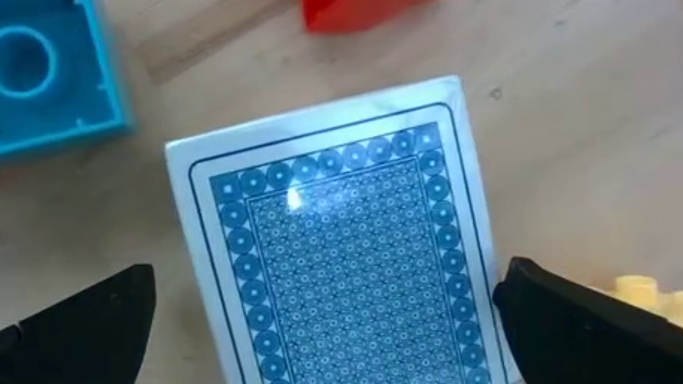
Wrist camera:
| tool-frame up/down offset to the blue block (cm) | 4.9 up |
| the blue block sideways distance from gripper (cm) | 6.0 left |
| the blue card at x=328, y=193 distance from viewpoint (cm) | 10.1 |
